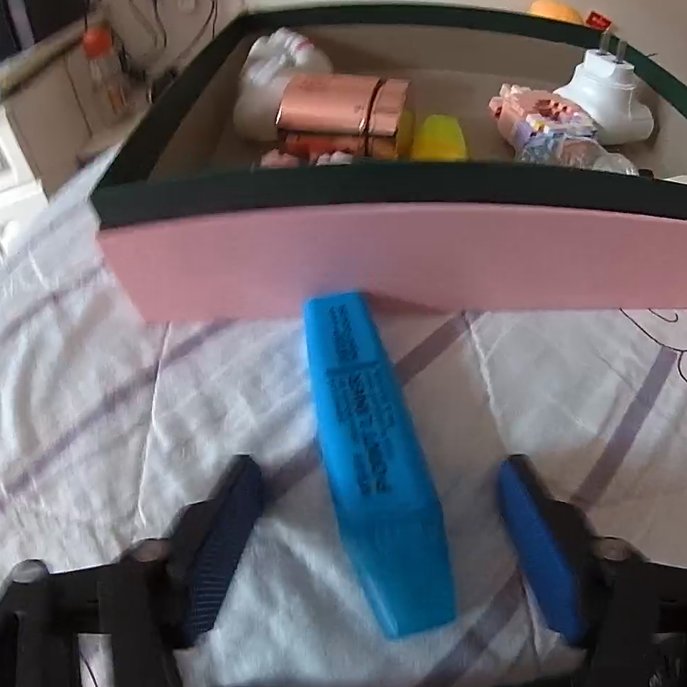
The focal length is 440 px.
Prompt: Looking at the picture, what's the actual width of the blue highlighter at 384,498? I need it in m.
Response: approximately 0.025 m

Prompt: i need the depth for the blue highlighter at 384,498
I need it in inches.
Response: approximately 4.0 in

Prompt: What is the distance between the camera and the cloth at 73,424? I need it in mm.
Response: approximately 123 mm

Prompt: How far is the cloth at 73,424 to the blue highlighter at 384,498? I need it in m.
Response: approximately 0.107 m

